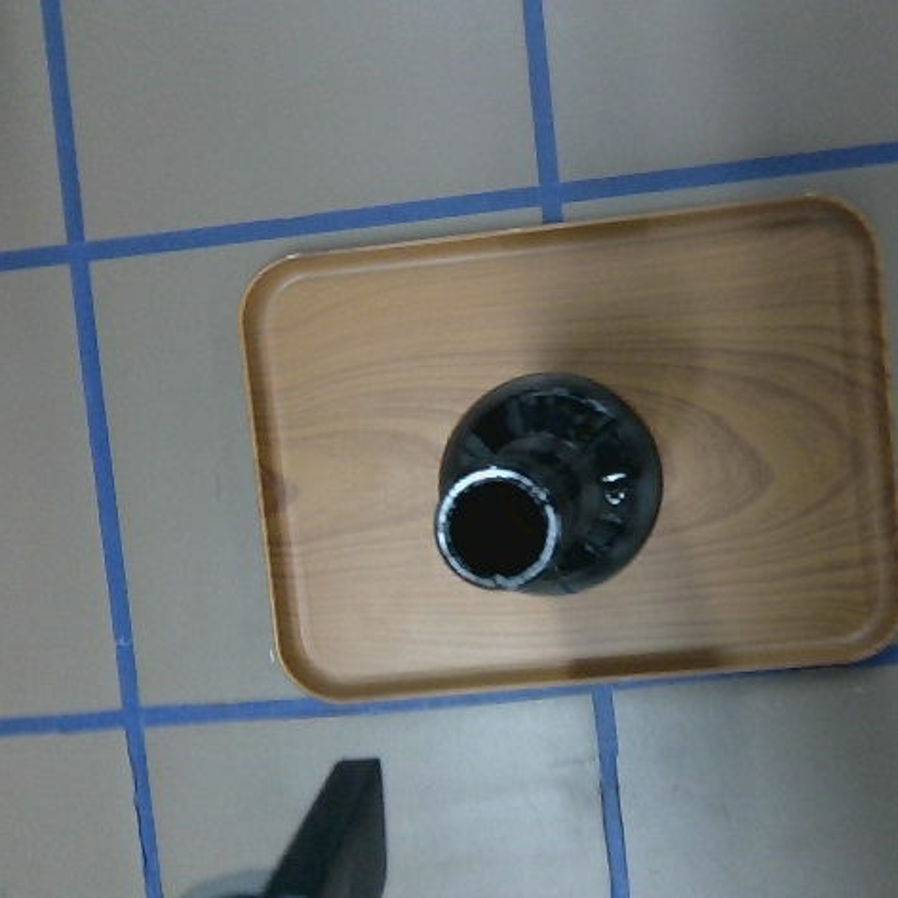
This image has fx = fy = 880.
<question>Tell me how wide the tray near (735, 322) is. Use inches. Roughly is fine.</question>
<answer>12in</answer>
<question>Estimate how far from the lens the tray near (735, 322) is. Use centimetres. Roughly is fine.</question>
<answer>43cm</answer>
